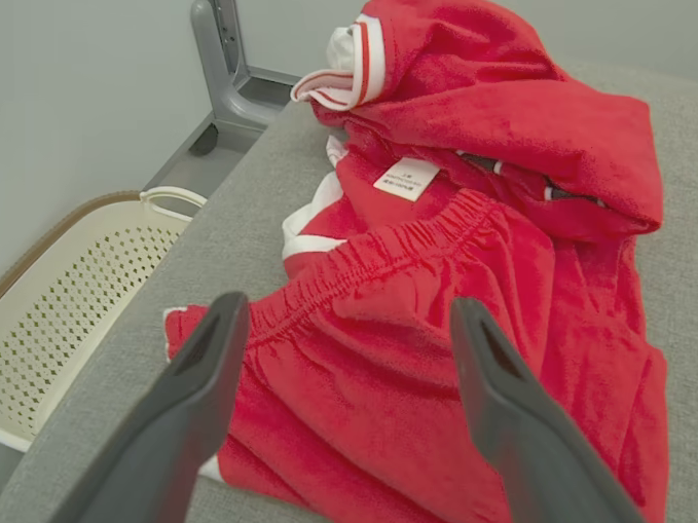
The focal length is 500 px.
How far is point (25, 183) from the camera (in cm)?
52.4
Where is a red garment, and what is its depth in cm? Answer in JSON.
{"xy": [350, 444], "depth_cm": 16.3}
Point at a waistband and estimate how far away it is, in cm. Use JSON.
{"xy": [396, 247], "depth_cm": 17.6}
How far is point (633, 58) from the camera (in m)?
0.68
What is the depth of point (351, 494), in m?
0.17
